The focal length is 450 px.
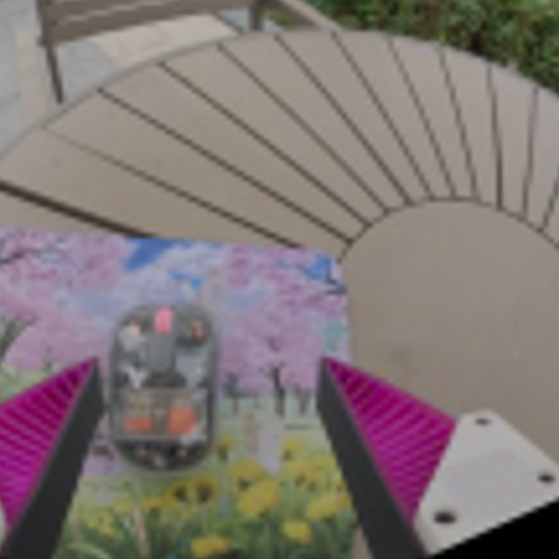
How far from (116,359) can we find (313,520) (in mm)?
137

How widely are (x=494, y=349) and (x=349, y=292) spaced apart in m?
0.115

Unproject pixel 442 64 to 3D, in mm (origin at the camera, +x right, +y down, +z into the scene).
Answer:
(215, -256, 498)

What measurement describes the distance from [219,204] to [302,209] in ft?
0.205

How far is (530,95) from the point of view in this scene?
0.497 metres

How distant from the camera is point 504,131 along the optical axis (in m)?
0.437

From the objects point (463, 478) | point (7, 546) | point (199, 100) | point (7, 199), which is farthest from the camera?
point (199, 100)

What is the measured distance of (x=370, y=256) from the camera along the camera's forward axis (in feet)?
1.062

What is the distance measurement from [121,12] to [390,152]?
689 millimetres

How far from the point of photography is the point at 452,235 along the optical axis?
1.131 ft

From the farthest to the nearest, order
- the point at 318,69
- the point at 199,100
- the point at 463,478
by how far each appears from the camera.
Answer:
the point at 318,69, the point at 199,100, the point at 463,478

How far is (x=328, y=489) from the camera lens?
0.231 metres

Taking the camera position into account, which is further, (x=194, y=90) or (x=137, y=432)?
(x=194, y=90)

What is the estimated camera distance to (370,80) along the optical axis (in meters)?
0.452

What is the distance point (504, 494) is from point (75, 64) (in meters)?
2.038

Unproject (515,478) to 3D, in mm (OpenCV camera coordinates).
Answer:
(53, 47, 82)

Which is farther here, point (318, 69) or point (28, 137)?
point (318, 69)

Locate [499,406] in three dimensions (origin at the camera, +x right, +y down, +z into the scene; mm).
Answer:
(149, 90, 269)

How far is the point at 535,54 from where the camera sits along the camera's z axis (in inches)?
55.44

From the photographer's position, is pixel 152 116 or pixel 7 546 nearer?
pixel 7 546

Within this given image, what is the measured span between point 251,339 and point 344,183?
0.520 ft

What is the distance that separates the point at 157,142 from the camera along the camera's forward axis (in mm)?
359

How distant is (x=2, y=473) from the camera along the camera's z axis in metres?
0.083
